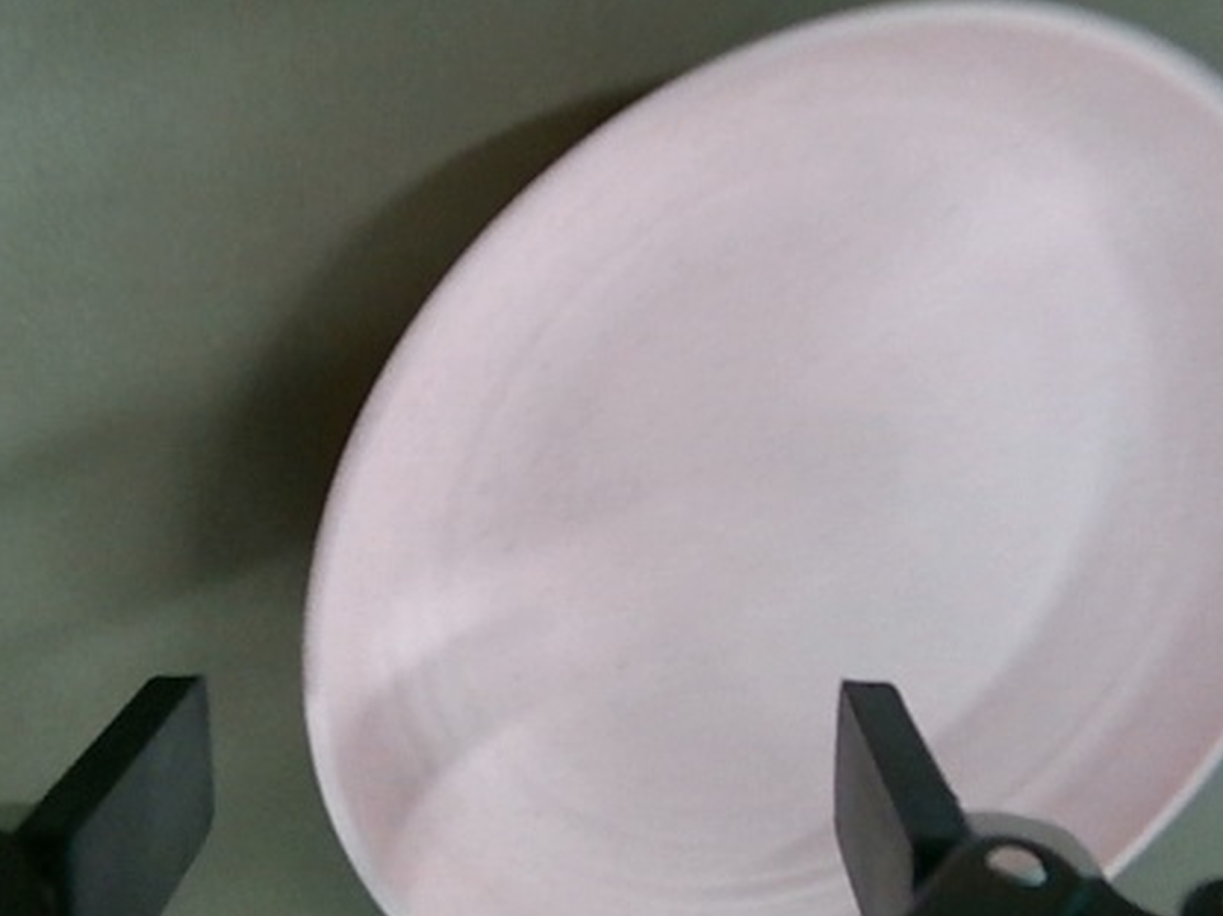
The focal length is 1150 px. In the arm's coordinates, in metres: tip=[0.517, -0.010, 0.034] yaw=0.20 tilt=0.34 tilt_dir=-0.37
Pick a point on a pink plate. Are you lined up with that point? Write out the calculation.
Pink plate: at (909, 357)
Spot straight below the gripper: (473, 633)
Offset right in the picture ~ 0.085 m
Offset up in the picture ~ 0.040 m
Picture right, in the arm's axes = (cos(yaw), sin(yaw)) = (cos(0.20), sin(0.20)) = (0.980, 0.199)
Picture up, in the arm's axes = (-sin(yaw), cos(yaw)) = (-0.199, 0.980)
Move = offset right * picture right + offset up * picture up = 0.085 * (0.980, 0.199) + 0.040 * (-0.199, 0.980) = (0.075, 0.056) m
Target = tip + move = (0.517, -0.010) + (0.075, 0.056) = (0.592, 0.046) m
Distance to move = sqrt(0.075**2 + 0.056**2) = 0.094 m
Lined up (within 0.02 m)? 0.094 >= 0.02, so no
